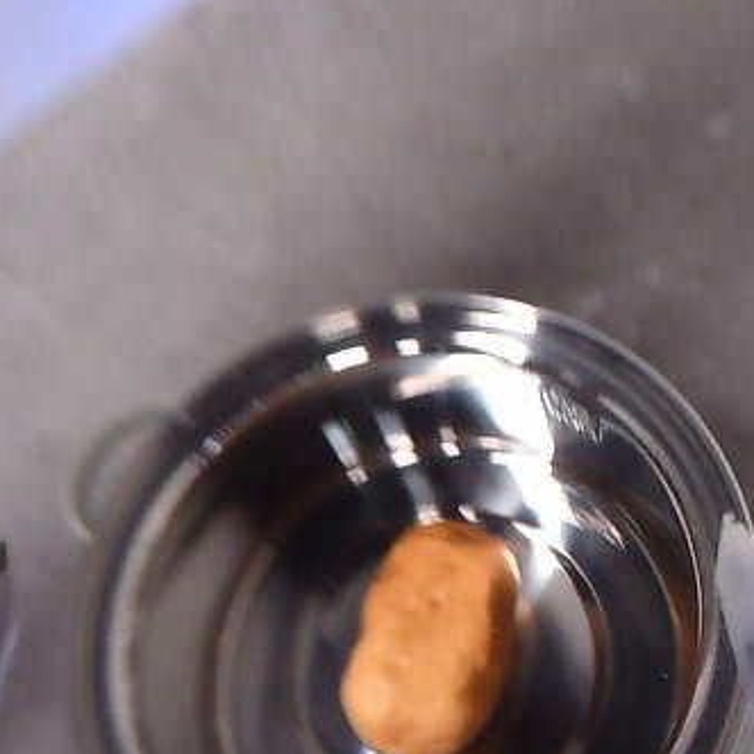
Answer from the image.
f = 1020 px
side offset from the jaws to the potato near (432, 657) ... 0.020 meters right
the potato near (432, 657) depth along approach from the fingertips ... 0.185 meters
